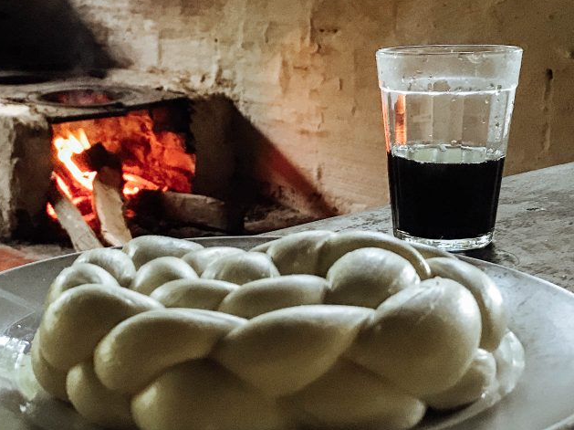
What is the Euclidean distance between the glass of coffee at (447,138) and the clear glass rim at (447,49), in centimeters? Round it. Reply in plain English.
The distance separating the glass of coffee at (447,138) and the clear glass rim at (447,49) is roughly 4 centimetres.
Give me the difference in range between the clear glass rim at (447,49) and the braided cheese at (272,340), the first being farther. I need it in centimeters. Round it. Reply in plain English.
The additional distance from the camera to the clear glass rim at (447,49), beyond the braided cheese at (272,340), is 16 centimetres.
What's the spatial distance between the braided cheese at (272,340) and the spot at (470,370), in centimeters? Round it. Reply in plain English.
Measured in 3D, the distance from the braided cheese at (272,340) to the spot at (470,370) is 7 centimetres.
